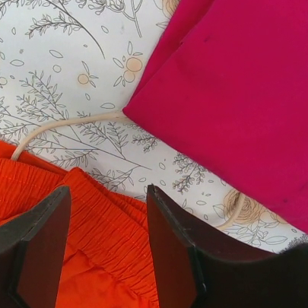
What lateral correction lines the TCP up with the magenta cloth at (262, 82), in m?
For the magenta cloth at (262, 82): 0.114 m to the right.
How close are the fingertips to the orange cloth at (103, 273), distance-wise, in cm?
Something like 12.3 cm.
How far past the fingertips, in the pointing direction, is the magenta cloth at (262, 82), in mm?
The magenta cloth at (262, 82): 102 mm.
